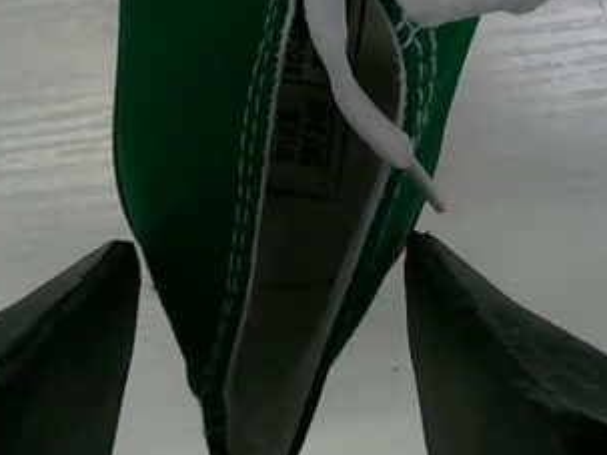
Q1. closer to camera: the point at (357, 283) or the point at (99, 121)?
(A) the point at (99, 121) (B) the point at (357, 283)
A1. B

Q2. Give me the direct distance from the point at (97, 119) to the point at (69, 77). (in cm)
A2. 1.2 centimetres

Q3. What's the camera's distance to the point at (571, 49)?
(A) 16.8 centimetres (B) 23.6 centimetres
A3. A

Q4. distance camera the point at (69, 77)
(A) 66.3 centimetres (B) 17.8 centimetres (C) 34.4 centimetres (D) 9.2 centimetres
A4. B

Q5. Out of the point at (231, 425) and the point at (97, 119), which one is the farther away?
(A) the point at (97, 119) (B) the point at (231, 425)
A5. A

